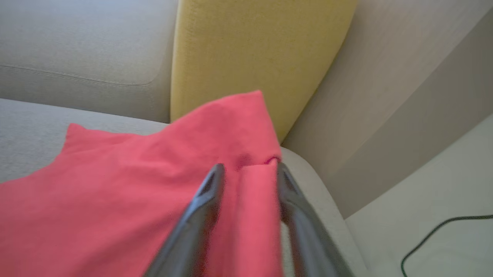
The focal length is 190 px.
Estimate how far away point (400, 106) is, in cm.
28.2
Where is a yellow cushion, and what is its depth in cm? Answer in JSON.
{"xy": [255, 44], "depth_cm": 32.5}
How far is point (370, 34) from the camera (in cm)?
32.8
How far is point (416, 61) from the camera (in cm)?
26.1
